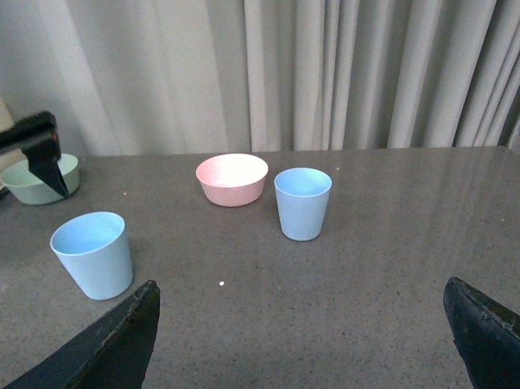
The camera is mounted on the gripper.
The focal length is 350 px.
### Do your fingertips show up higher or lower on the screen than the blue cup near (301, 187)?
Lower

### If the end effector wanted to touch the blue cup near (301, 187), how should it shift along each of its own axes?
Right: 0.034 metres, down: 0.154 metres, forward: 0.380 metres

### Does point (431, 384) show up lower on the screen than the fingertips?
Yes

